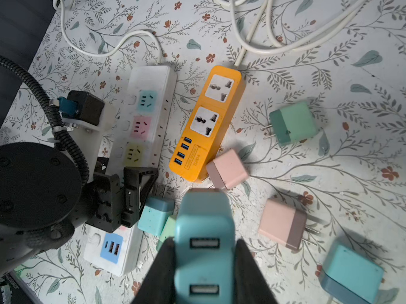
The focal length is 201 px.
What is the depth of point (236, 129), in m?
0.297
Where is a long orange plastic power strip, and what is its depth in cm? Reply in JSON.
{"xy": [208, 122], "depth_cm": 28.1}
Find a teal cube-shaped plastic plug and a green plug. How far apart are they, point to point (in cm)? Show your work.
Teal cube-shaped plastic plug: pixel (204, 239), depth ≈ 8.4 cm
Green plug: pixel (291, 122), depth ≈ 24.6 cm
Gap across the image ≈ 12.0 cm
Depth gap = 24.6 − 8.4 = 16.2 cm
Total distance = √(gap across the image² + depth gap²) = √(12.0² + 16.2²) = 20.2 cm
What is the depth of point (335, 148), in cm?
24.7
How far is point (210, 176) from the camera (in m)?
0.293
